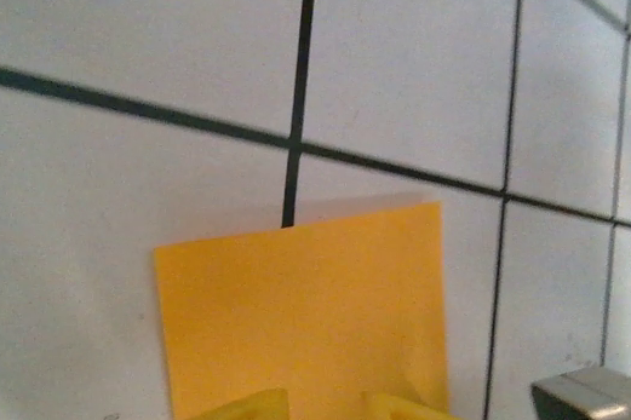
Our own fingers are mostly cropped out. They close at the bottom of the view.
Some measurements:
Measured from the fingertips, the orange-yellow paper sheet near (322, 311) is 46 millimeters away.
